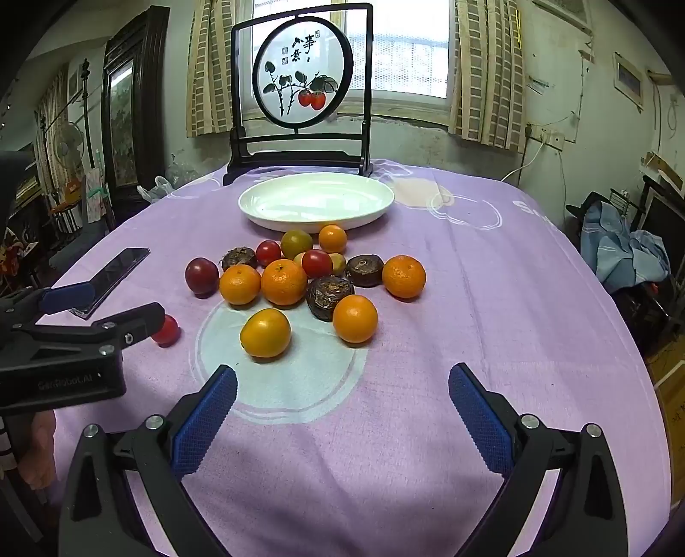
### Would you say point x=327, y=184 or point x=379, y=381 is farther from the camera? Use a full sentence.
Of point x=327, y=184 and point x=379, y=381, the camera is farther from point x=327, y=184.

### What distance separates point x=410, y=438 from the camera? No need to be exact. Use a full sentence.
Point x=410, y=438 sits 15 cm from the camera.

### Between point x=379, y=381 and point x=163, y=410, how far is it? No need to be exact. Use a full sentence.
The distance of point x=163, y=410 from point x=379, y=381 is about 17 cm.

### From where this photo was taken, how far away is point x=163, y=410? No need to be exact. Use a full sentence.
Point x=163, y=410 is at a depth of 15 cm.

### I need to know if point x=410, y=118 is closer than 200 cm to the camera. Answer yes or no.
Yes

